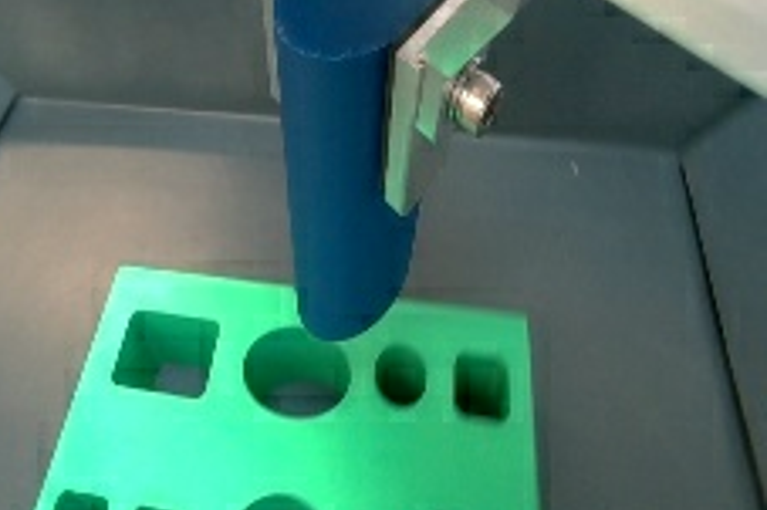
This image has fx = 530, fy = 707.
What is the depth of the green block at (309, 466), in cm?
25.3
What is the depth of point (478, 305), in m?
0.338
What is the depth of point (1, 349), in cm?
34.6
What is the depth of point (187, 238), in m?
0.378
